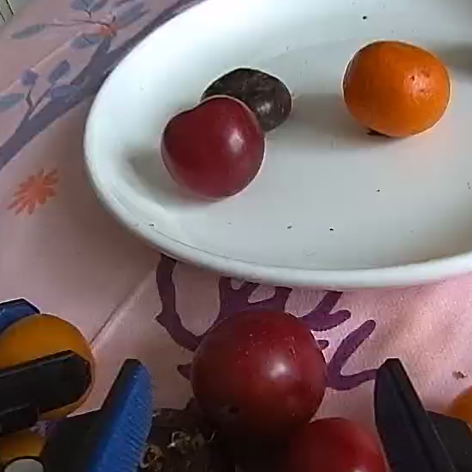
| the small red fruit at (211, 144) depth estimate | 0.20 meters |
| the small red fruit at (211, 144) real width | 0.04 meters |
